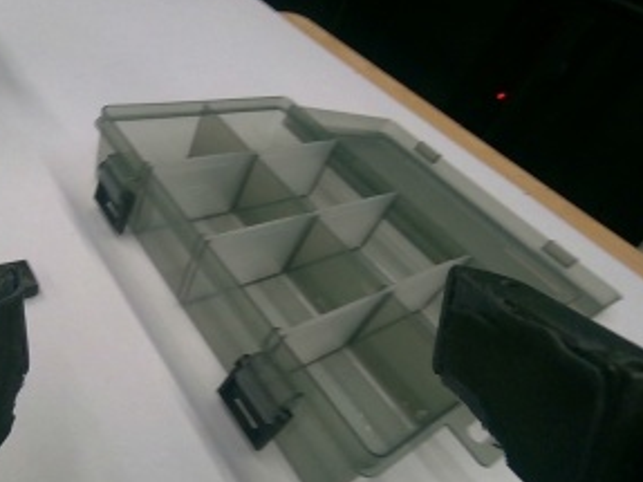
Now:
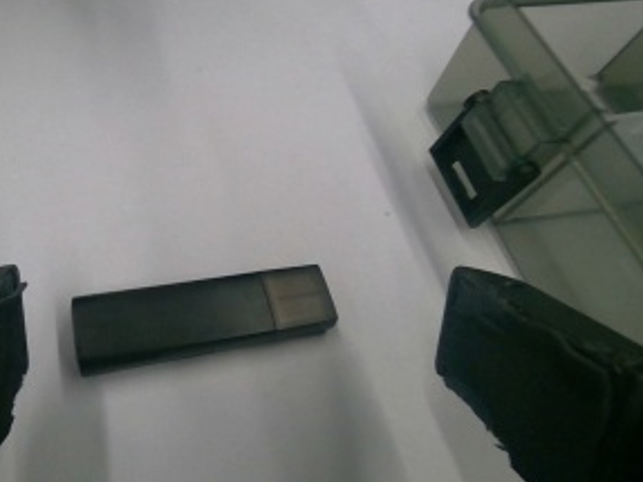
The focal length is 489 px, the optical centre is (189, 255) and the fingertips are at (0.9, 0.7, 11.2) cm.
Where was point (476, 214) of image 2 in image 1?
[118, 225]
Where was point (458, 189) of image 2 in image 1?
[109, 215]
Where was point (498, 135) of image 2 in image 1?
[113, 181]
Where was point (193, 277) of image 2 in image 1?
out of view
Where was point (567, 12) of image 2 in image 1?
[145, 124]
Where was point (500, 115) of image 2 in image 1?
[112, 172]
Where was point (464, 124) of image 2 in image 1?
[102, 179]
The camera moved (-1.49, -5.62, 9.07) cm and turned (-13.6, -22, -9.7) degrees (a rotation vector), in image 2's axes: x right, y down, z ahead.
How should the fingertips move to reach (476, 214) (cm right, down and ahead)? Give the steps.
In image 1: (118, 225)
Lens distortion: small
Without the rotation = (118, 225) rotated by (13.6, 22, 9.7) degrees = (327, 106)
Shift in x = 327 - 476 = -149 px
Pixels from centre = 327 - 189 = 138 px
Depth = (focal length * move right - pixels from centre * move ahead) / shift = (489 * (-1.49) - 138 * 9.07) / (-149) = (-728.61 - 1251.66) / (-149) = -1980.27 / (-149) = 13.3 cm
Right of the camera = (x - centre x) * depth / focal length = (476 - 189) * 13.3 / 489 = 7.8 cm
Down from the camera = (y - centre y) * depth / focal length = (214 - 255) * 13.3 / 489 = -1.1 cm
From the fingertips = (right, down, depth) - fingertips = (7.8, -1.1, 13.3) - (0.9, 0.7, 11.2) = (6.9, -1.8, 2.1) cm
Between the fingers? no
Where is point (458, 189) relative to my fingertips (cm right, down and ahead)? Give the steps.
In image 1: (109, 215)
Lens distortion: small
Without the rotation = (109, 215) rotated by (13.6, 22, 9.7) degrees = (319, 94)
Shift in x = 319 - 458 = -139 px
Pixels from centre = 319 - 189 = 130 px
Depth = (focal length * move right - pixels from centre * move ahead) / shift = (489 * (-1.49) - 130 * 9.07) / (-139) = (-728.61 - 1179.1) / (-139) = -1907.71 / (-139) = 13.7 cm
Right of the camera = (x - centre x) * depth / focal length = (458 - 189) * 13.7 / 489 = 7.5 cm
Down from the camera = (y - centre y) * depth / focal length = (189 - 255) * 13.7 / 489 = -1.8 cm
From the fingertips = (right, down, depth) - fingertips = (7.5, -1.8, 13.7) - (0.9, 0.7, 11.2) = (6.6, -2.5, 2.5) cm
Between the fingers? no
